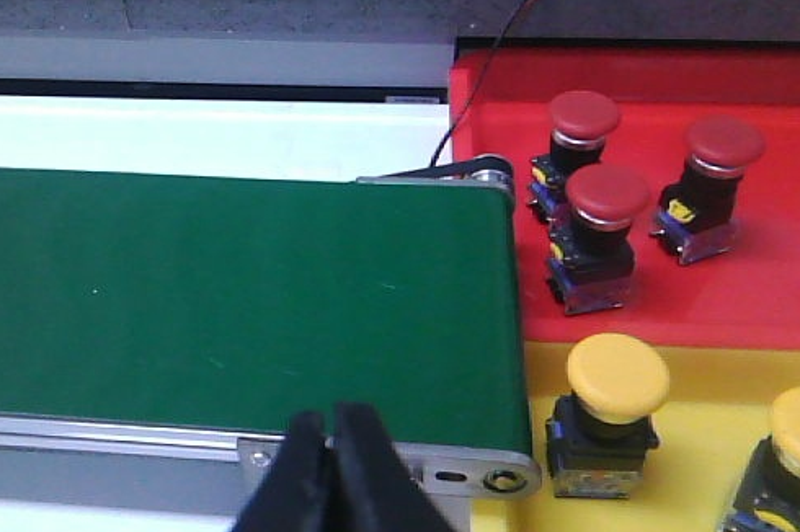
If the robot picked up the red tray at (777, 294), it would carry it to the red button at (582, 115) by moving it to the left in the frame.
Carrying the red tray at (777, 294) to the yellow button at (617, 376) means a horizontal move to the left in the frame.
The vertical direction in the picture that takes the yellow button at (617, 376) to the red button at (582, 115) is up.
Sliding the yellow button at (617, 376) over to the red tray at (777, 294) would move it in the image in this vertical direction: up.
